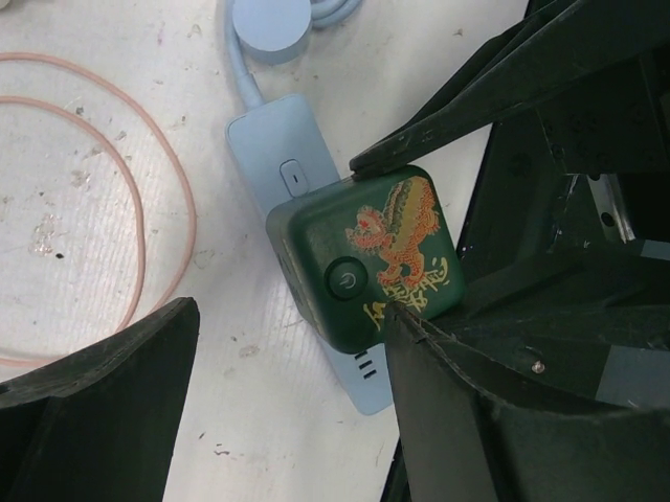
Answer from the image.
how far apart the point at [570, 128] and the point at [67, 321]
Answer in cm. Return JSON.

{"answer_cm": 24.6}

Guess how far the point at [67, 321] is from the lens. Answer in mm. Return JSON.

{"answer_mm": 225}

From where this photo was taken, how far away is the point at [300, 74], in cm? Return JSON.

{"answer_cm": 24.5}

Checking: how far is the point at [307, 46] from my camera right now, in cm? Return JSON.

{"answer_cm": 24.4}

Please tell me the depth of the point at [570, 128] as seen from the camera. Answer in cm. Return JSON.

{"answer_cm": 17.2}

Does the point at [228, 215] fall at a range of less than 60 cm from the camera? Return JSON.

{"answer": true}

